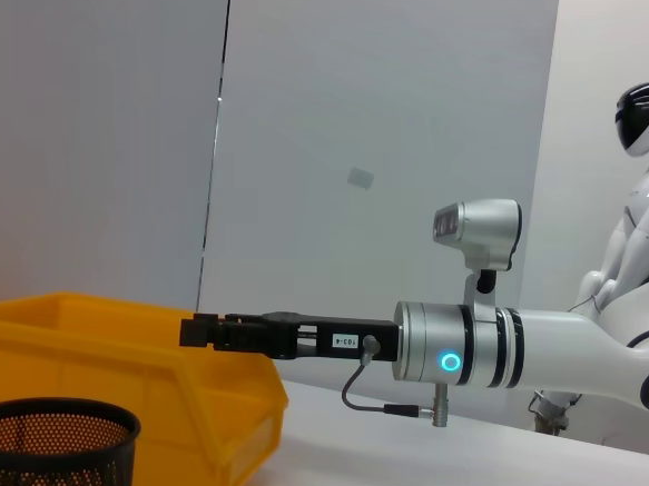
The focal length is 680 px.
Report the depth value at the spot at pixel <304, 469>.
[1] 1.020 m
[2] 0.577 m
[2] 0.577 m
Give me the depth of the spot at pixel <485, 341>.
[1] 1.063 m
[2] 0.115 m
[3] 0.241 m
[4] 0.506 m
[4] 0.506 m
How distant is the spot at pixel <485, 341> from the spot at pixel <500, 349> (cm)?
1.2 cm.
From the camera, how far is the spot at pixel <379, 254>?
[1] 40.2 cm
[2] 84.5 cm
[2] 84.5 cm
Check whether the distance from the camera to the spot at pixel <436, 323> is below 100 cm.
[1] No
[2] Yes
[2] Yes
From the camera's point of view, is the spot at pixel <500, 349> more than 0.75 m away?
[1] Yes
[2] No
[2] No
